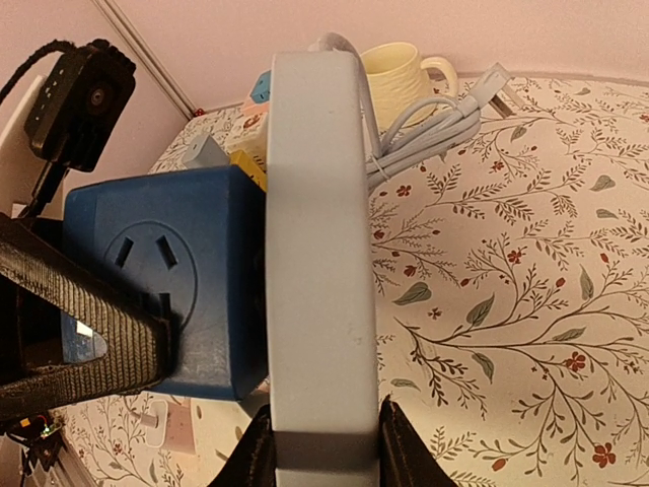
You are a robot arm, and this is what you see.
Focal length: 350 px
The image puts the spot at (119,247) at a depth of 82 millimetres.
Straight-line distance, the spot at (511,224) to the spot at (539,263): 48 millimetres.
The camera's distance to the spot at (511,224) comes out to 289 millimetres.
